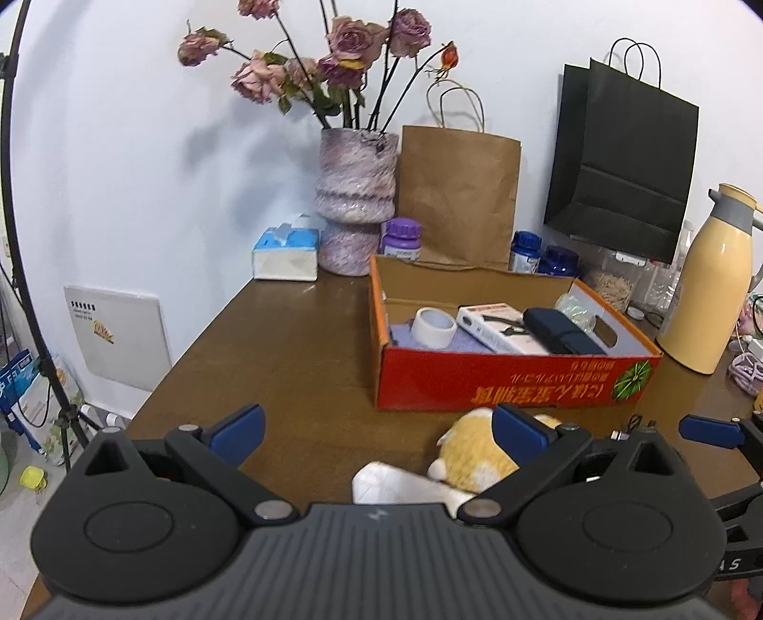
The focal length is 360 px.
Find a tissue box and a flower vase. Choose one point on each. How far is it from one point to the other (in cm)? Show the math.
Tissue box: at (282, 254), depth ~ 52.8 cm
Flower vase: at (356, 183), depth ~ 50.3 cm
Gap across the image ~ 15.4 cm
Depth gap = 52.8 - 50.3 = 2.5 cm
Distance = sqrt(gap across the image**2 + depth gap**2) = sqrt(15.4**2 + 2.5**2) = 15.6 cm
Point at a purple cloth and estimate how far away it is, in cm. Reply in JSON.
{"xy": [462, 336], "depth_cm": 43.5}
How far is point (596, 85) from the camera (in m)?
0.41
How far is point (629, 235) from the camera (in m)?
0.50
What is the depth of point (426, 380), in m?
0.30
